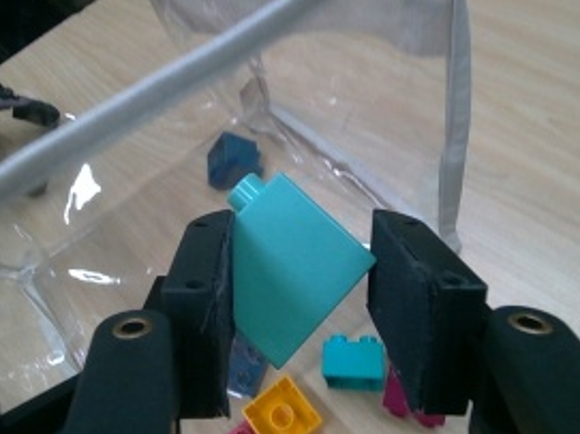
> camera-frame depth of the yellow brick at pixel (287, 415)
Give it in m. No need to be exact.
0.25 m
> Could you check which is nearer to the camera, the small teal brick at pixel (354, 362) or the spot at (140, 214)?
The small teal brick at pixel (354, 362)
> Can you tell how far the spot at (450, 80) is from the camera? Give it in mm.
198 mm
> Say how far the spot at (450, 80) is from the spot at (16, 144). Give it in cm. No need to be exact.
40 cm
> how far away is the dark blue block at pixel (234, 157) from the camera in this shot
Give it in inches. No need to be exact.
13 in
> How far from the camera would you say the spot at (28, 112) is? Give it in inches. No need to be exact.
16 in
